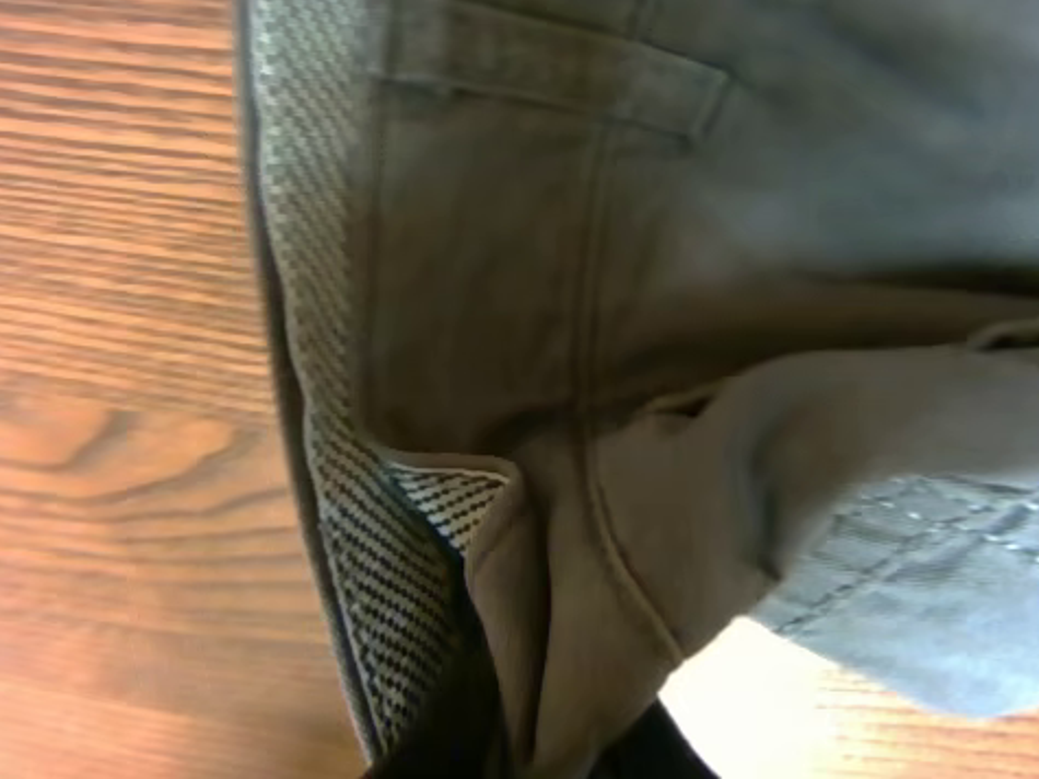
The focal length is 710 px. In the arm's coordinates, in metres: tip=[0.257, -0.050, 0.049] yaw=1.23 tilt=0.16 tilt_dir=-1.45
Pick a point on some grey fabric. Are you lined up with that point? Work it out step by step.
Grey fabric: pixel (744, 359)
Going straight down, the gripper lands at: (565, 521)
Error right in the picture ≈ 0.028 m
Error up in the picture ≈ 0.015 m
Picture right, in the arm's axes = (cos(yaw), sin(yaw)) = (cos(1.23), sin(1.23)) = (0.334, 0.942)
Picture up, in the arm's axes = (-sin(yaw), cos(yaw)) = (-0.942, 0.334)
Move = error right × picture right + error up × picture up = 0.028 × (0.334, 0.942) + 0.015 × (-0.942, 0.334) = (-0.005, 0.031) m
New position = tip + move = (0.257, -0.050) + (-0.005, 0.031) = (0.252, -0.019) m
Length of the move = √((-0.005)² + 0.031²) = 0.031 m
Lined up (within 0.02 m)? 0.031 ≥ 0.02, so no
